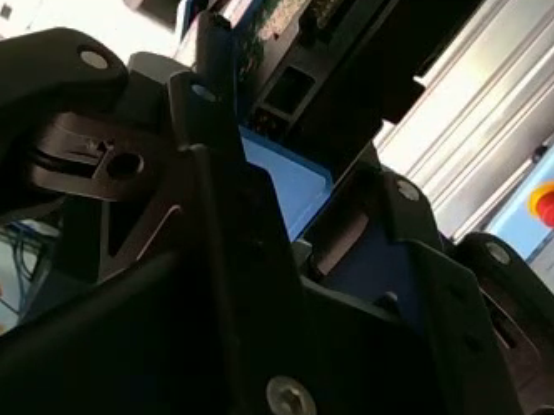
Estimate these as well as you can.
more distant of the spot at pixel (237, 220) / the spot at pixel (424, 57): The spot at pixel (424, 57).
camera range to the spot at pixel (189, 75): 11.7 centimeters.
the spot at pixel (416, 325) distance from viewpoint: 9.7 centimeters.
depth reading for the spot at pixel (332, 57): 12.8 centimeters.
